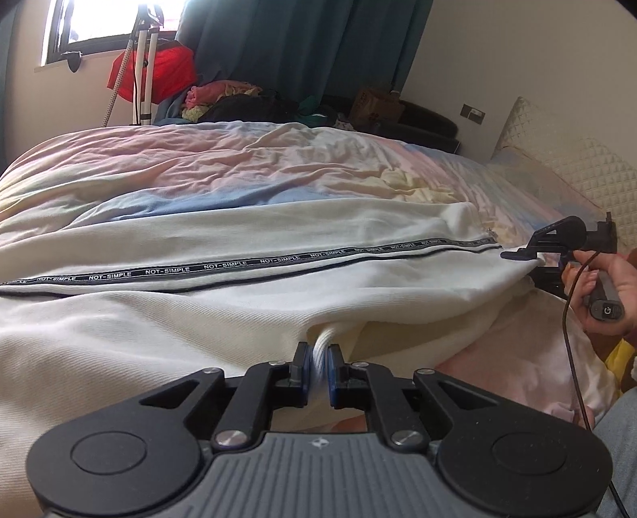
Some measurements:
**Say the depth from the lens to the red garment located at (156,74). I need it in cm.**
Depth: 102.2 cm.

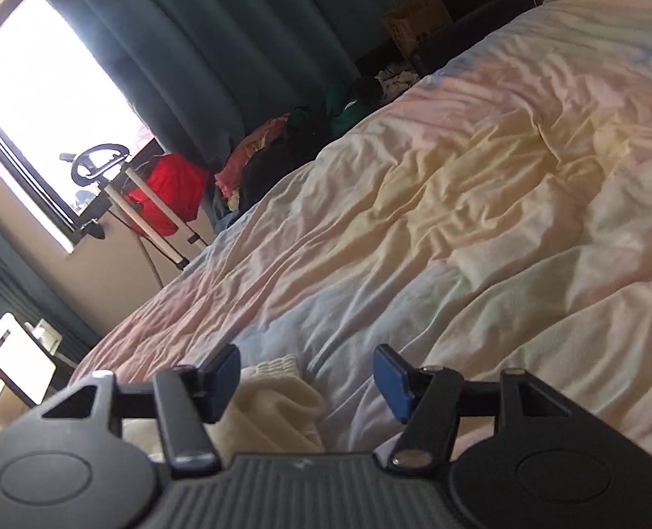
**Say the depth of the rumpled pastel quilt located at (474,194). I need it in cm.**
Depth: 39.8 cm.

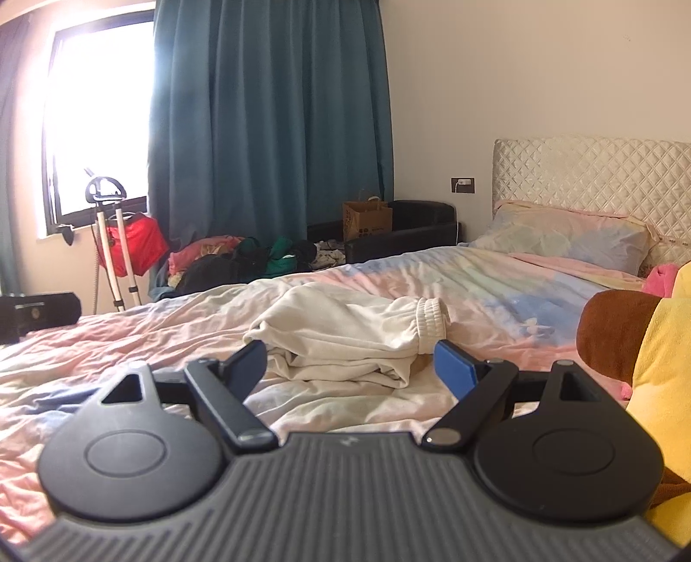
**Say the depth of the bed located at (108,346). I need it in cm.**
Depth: 57.0 cm.

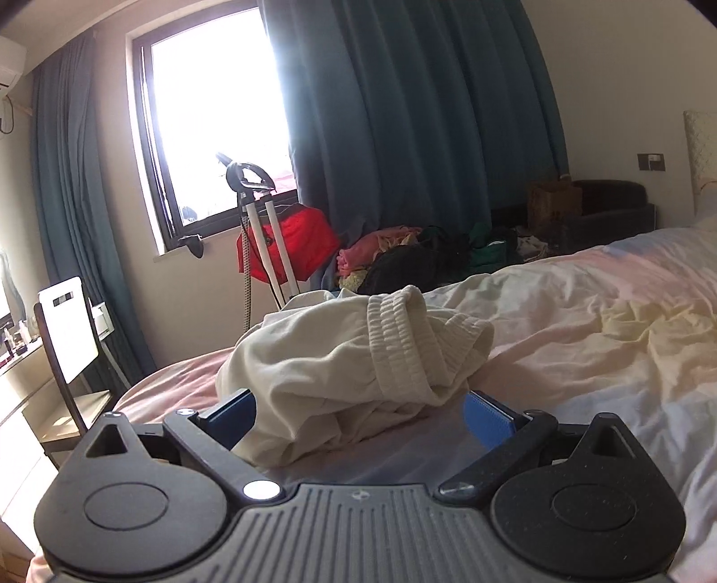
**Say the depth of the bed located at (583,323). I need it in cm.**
Depth: 44.2 cm.

